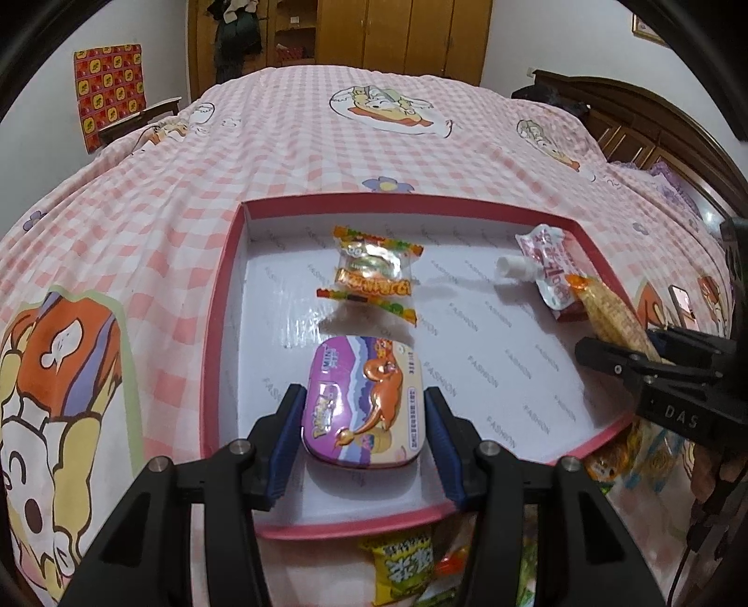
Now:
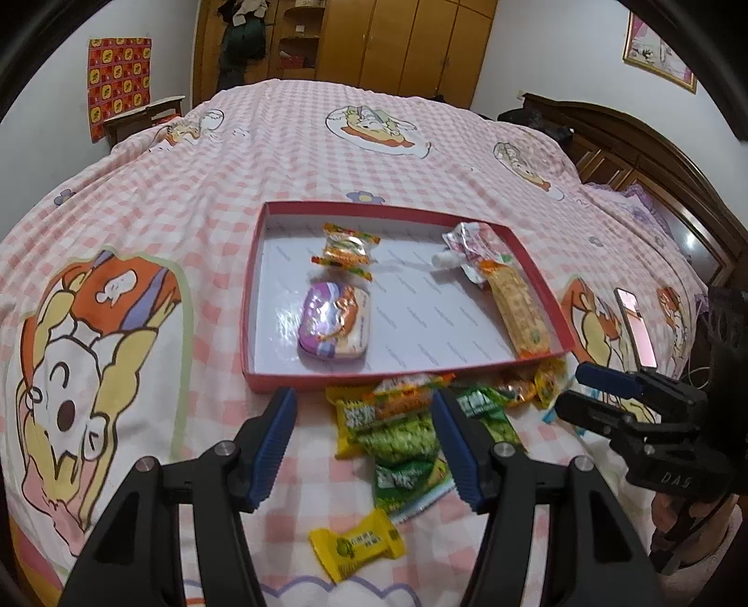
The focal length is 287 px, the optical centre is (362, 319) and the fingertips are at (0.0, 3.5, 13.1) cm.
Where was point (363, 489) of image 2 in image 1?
out of view
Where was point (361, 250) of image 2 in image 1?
[396, 270]
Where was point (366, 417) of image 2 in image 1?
[419, 565]
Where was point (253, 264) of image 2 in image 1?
[224, 300]
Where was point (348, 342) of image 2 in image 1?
[391, 440]
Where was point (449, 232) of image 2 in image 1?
[524, 235]
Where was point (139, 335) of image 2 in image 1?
[83, 426]
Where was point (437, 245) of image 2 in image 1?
[494, 249]
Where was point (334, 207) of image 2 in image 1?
[347, 201]
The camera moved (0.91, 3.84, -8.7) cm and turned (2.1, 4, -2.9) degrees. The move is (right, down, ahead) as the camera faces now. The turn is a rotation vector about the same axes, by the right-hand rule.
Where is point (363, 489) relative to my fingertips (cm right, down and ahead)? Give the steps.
In image 1: out of view, so can't triangulate
Estimated depth ~ 14.5 cm
Right of the camera ~ 0.0 cm
Down from the camera ~ 9.8 cm
Offset = (right, down, depth) - fingertips = (0.0, 9.8, 14.5) - (0.0, 3.5, 13.1) = (0.0, 6.3, 1.4) cm
Between the fingers? no
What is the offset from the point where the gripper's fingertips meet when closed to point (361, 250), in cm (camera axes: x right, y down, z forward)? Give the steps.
In image 1: (396, 270)
Lens distortion: small
Corrected for the turn = (396, 270) rotated by (-2.1, -4, 2.9) degrees = (378, 282)
Disparity in y = 282 - 250 = 32 px
Pixels from centre = 282 - 319 = -37 px
Depth = (focal length * move down - pixels from centre * move ahead) / disparity = (287 * 3.84 - (-37) * (-8.7)) / 32 = (1102.08 - 321.9) / 32 = 780.18 / 32 = 24.4 cm
Right of the camera ~ -0.1 cm
Down from the camera ~ -6.0 cm
Offset = (right, down, depth) - fingertips = (-0.1, -6.0, 24.4) - (0.0, 3.5, 13.1) = (-0.1, -9.5, 11.3) cm
Between the fingers? no
